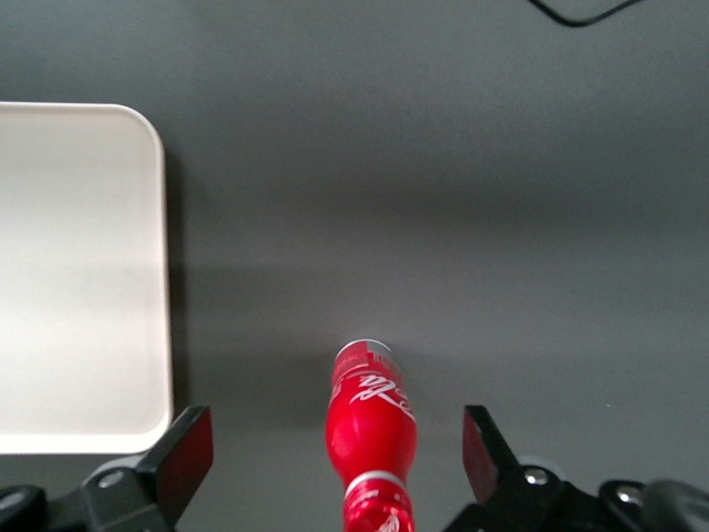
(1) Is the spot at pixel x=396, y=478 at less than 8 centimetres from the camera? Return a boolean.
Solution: False
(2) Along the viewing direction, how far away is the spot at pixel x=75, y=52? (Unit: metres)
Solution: 0.316 metres.
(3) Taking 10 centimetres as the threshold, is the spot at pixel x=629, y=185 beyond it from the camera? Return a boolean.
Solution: True
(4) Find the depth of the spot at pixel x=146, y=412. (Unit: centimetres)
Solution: 33.8 centimetres.
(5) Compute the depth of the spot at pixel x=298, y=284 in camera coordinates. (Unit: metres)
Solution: 0.335 metres.
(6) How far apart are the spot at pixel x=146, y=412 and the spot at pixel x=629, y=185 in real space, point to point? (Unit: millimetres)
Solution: 426 millimetres.
